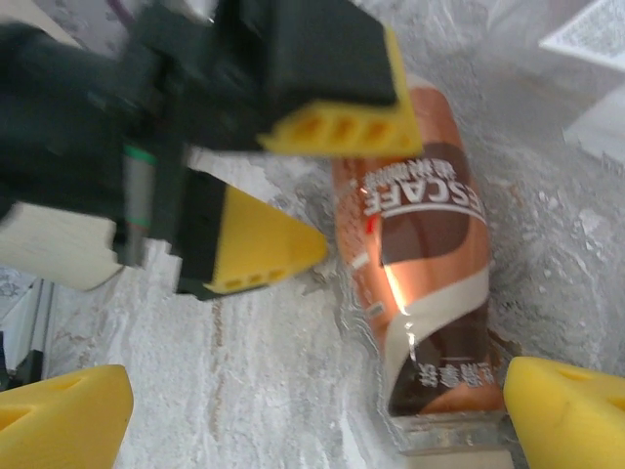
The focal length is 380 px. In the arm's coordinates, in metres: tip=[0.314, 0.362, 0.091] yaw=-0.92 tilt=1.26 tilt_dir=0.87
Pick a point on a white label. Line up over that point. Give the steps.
White label: at (593, 36)
Where the gripper would land: (432, 442)
Offset right in the image: about 0.101 m
Offset up in the image: about 0.093 m
Image right, in the arm's axes = (cos(yaw), sin(yaw)) = (cos(-0.92), sin(-0.92)) = (0.606, -0.796)
Image up, in the arm's axes = (-sin(yaw), cos(yaw)) = (0.796, 0.606)
Move = offset right * image right + offset up * image up = 0.101 * (0.606, -0.796) + 0.093 * (0.796, 0.606) = (0.135, -0.024) m
New position = tip + move = (0.314, 0.362) + (0.135, -0.024) = (0.449, 0.338) m
Length of the move = sqrt(0.135^2 + (-0.024)^2) = 0.137 m
Already lined up (within 0.02 m)? 0.137 >= 0.02, so no
